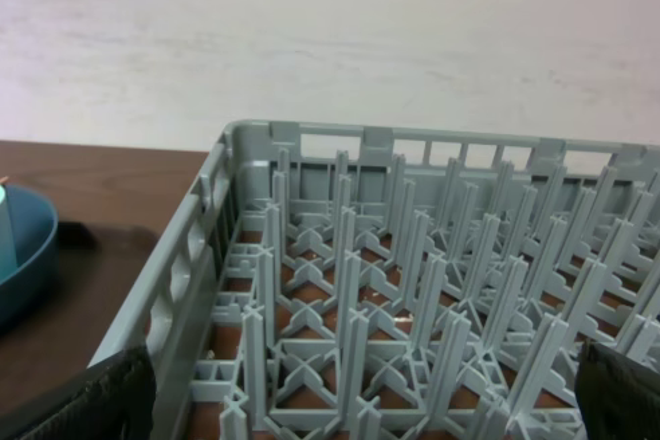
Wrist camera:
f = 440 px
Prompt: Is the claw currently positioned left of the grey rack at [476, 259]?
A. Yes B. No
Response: A

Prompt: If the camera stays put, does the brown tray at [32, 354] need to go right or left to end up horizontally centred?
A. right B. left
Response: A

